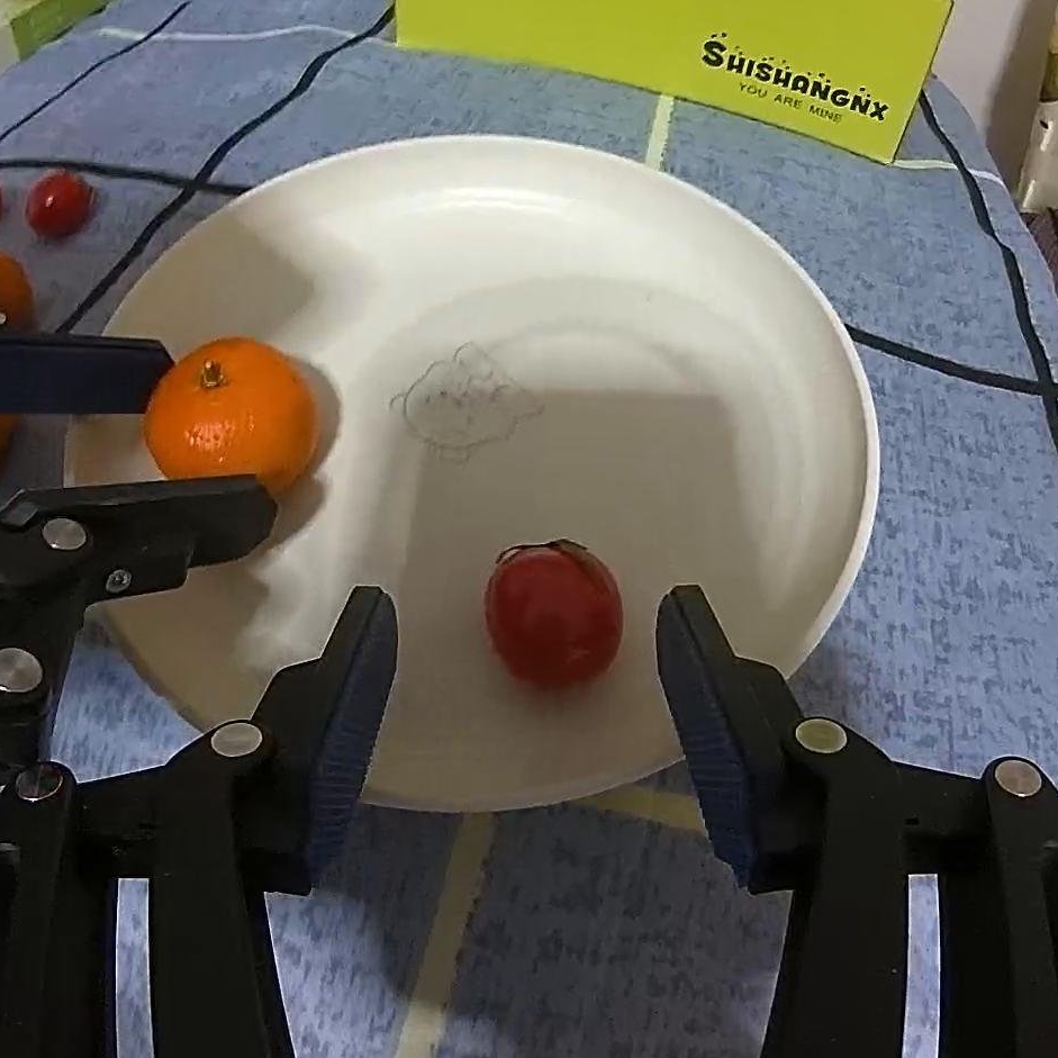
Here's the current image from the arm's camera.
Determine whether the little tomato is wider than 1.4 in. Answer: no
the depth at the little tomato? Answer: around 4.6 in
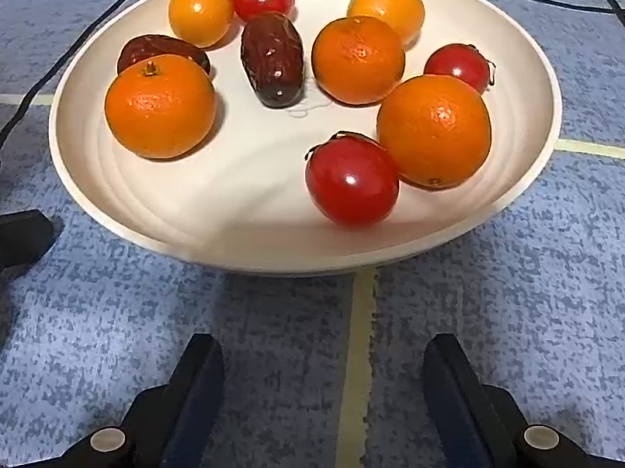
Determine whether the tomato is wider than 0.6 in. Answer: yes
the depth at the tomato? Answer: around 5.3 in
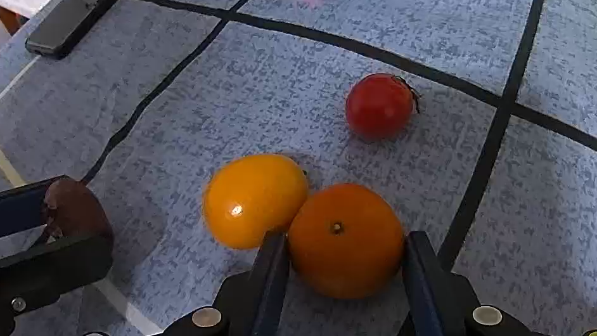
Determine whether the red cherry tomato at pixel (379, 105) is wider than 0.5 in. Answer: yes
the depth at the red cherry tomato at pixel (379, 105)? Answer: around 5.8 in
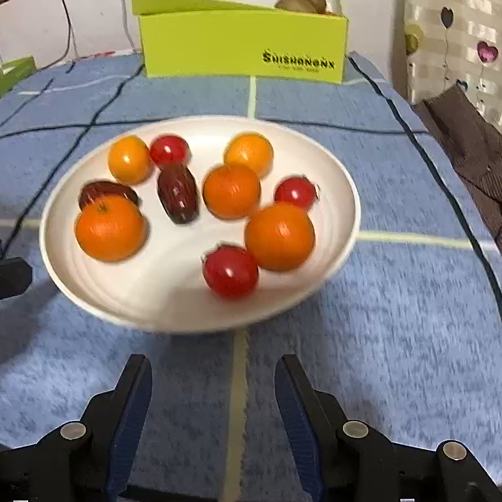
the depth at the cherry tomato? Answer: around 6.4 in
